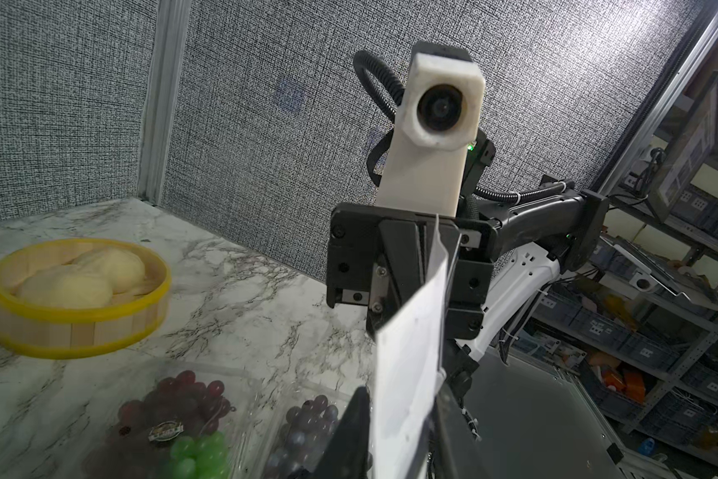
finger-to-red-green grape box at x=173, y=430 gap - 282 mm
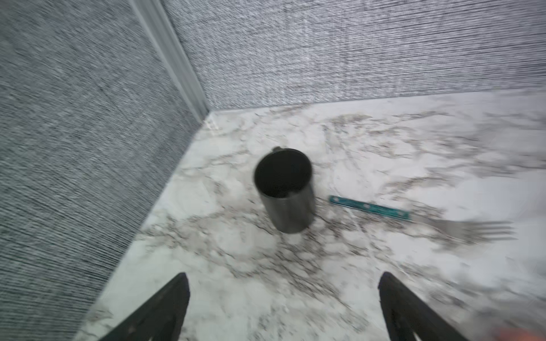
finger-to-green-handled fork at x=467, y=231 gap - 287 mm
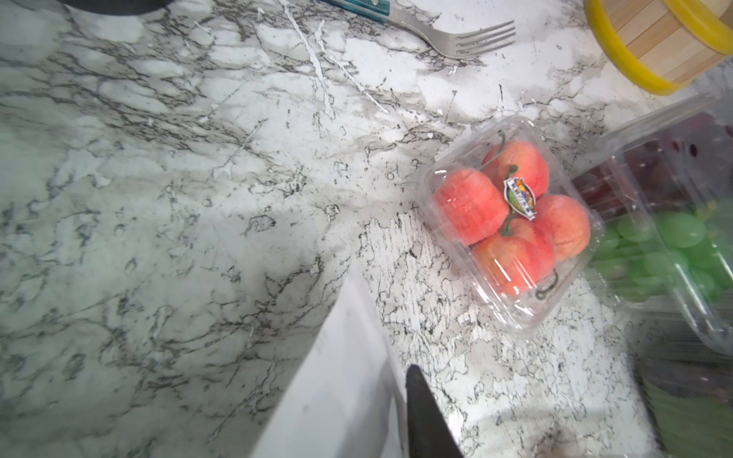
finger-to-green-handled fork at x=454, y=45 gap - 238 mm
